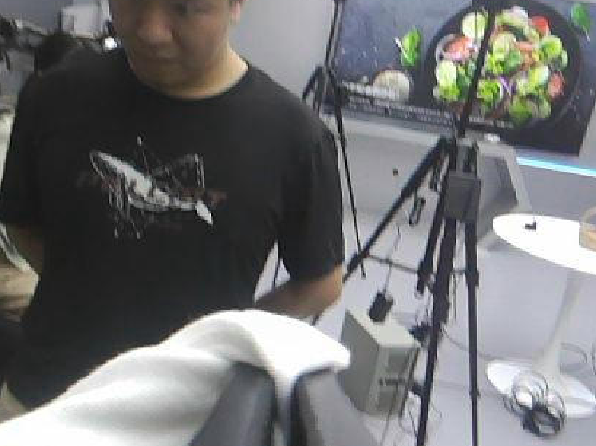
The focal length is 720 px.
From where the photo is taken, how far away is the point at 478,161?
74.36 inches

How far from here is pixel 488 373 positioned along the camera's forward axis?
10.727 feet

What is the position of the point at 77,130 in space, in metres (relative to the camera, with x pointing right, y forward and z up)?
(-0.300, 0.973, 0.126)

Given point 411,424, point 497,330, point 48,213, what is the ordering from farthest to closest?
point 497,330 > point 411,424 > point 48,213

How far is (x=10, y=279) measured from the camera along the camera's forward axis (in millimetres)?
2057

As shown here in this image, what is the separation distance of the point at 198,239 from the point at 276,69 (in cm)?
419.9

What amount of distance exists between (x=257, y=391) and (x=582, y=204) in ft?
19.34

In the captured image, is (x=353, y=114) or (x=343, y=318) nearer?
(x=343, y=318)

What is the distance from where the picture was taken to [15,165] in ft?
3.44

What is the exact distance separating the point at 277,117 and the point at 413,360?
1.97m

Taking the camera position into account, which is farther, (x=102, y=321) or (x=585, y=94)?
(x=585, y=94)

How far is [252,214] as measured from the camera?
40.09 inches

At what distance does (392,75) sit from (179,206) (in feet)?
14.33

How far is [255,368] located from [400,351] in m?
2.73

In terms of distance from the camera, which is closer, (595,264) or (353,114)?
(595,264)

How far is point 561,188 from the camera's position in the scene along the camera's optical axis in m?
5.55

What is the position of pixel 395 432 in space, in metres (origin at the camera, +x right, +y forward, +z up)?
(0.366, 2.728, -0.787)

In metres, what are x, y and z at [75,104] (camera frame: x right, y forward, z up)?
(-0.304, 0.975, 0.162)

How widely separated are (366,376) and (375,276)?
102.8cm

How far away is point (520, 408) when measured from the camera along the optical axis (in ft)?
10.09

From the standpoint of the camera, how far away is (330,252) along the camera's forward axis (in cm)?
112.9

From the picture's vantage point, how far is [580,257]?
302.0cm

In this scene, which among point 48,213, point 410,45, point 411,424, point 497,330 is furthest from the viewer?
point 410,45
